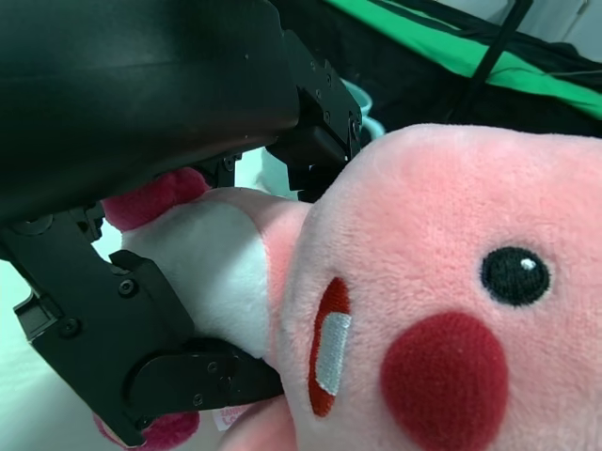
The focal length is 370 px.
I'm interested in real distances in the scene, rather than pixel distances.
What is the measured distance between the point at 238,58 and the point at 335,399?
69mm

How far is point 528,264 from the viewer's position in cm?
6.1

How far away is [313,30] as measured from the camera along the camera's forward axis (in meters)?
0.659

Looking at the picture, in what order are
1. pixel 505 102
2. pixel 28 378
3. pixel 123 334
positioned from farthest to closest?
1. pixel 505 102
2. pixel 28 378
3. pixel 123 334

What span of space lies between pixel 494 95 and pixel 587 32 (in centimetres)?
79.9

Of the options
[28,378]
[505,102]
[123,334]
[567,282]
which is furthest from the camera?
[505,102]

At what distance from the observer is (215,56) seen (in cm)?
7.0

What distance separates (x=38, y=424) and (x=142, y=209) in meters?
0.122

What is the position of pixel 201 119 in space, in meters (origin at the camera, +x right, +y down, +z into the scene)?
(-0.019, -0.019, 0.068)

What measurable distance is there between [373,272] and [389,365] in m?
0.016

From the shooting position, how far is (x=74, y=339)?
2.86 inches

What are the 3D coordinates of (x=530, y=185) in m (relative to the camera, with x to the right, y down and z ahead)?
(0.040, -0.007, 0.065)

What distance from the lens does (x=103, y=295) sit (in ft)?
0.251

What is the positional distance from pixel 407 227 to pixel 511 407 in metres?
0.033

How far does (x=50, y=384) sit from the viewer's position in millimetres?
165

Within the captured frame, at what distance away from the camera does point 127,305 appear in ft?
0.260

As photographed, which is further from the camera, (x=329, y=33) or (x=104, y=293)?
(x=329, y=33)

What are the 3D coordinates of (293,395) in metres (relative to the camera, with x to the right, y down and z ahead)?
(-0.003, 0.035, 0.077)

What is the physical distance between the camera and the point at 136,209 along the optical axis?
99 mm

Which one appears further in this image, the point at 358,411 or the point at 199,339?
the point at 199,339

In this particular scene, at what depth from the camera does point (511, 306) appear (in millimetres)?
61

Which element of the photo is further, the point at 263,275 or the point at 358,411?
the point at 263,275
